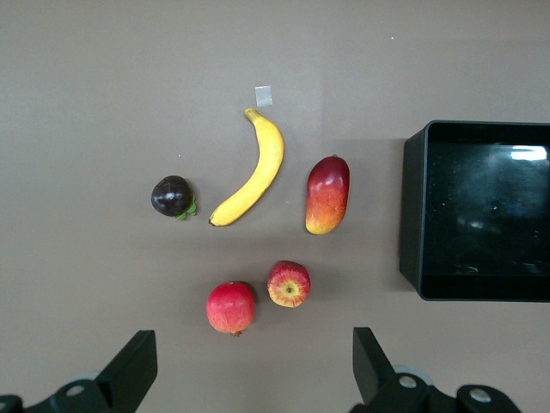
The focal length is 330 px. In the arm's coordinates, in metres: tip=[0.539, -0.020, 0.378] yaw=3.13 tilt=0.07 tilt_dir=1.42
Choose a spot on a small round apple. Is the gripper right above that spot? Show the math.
Small round apple: at (289, 284)
Where the gripper would land: (273, 211)
Error right in the picture ≈ 0.023 m
Error up in the picture ≈ -0.101 m
Picture right, in the arm's axes = (cos(yaw), sin(yaw)) = (cos(3.13), sin(3.13)) = (-1.000, 0.012)
Picture up, in the arm's axes = (-sin(yaw), cos(yaw)) = (-0.012, -1.000)
Move = error right × picture right + error up × picture up = 0.023 × (-1.000, 0.012) + (-0.101) × (-0.012, -1.000) = (-0.022, 0.101) m
Goal = tip + move = (0.539, -0.020) + (-0.022, 0.101) = (0.517, 0.081) m
Length of the move = √((-0.022)² + 0.101²) = 0.103 m
Lined up (within 0.02 m)? 0.103 ≥ 0.02, so no
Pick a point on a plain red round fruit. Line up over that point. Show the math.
Plain red round fruit: at (229, 303)
Where the gripper would land: (273, 211)
Error right in the picture ≈ -0.067 m
Error up in the picture ≈ -0.127 m
Picture right, in the arm's axes = (cos(yaw), sin(yaw)) = (cos(3.13), sin(3.13)) = (-1.000, 0.012)
Picture up, in the arm's axes = (-sin(yaw), cos(yaw)) = (-0.012, -1.000)
Move = error right × picture right + error up × picture up = -0.067 × (-1.000, 0.012) + (-0.127) × (-0.012, -1.000) = (0.069, 0.126) m
Goal = tip + move = (0.539, -0.020) + (0.069, 0.126) = (0.608, 0.106) m
Length of the move = √(0.069² + 0.126²) = 0.144 m
Lined up before the move (within 0.02 m)? 0.144 ≥ 0.02, so no
